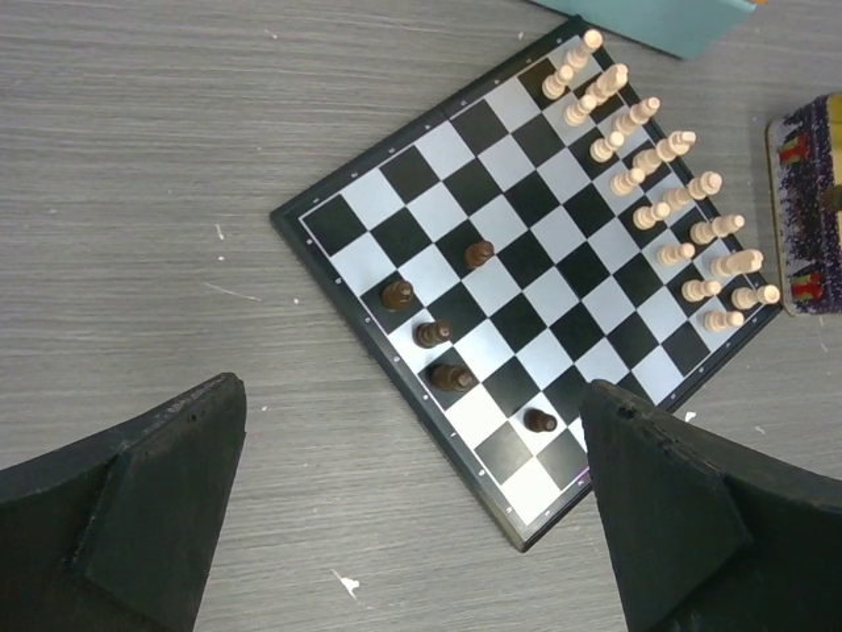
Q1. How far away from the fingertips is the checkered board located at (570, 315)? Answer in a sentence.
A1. The gap between the jaw tips and the checkered board located at (570, 315) is about 27.7 cm.

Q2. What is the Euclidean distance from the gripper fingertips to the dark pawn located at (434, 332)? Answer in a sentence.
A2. Right now, the dark pawn located at (434, 332) is 19.1 cm from the gripper tips.

